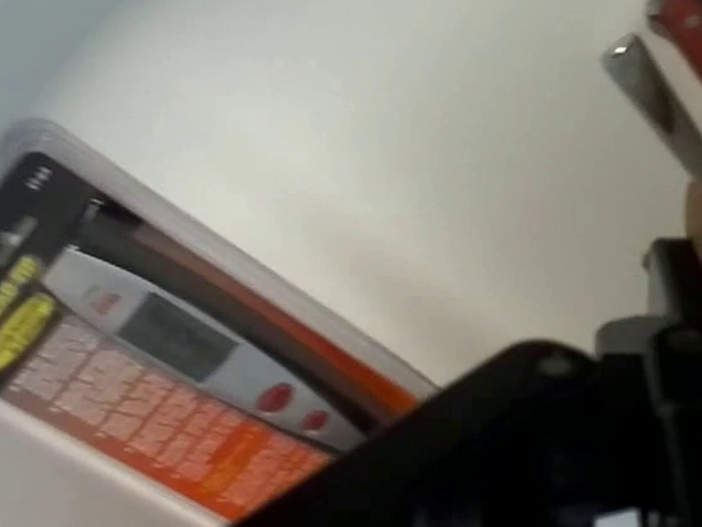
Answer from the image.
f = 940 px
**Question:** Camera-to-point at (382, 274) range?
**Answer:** About 44.7 cm.

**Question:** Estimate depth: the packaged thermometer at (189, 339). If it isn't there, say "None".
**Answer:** About 42.8 cm.

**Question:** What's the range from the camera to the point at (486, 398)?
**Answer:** About 11.3 cm.

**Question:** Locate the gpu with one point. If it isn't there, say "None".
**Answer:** None

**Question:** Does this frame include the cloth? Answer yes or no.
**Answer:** No.

